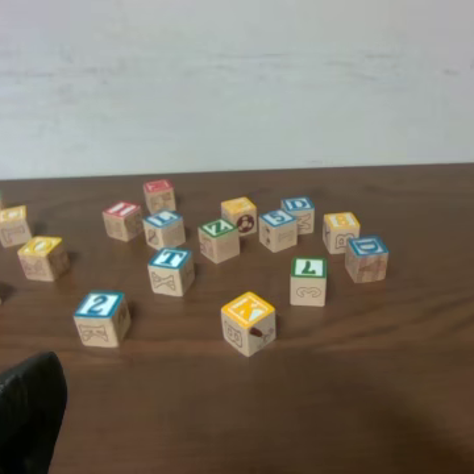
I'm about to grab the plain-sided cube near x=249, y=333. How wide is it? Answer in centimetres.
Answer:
Roughly 4.3 cm
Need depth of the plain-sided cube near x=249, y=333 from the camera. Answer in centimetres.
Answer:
Roughly 30.6 cm
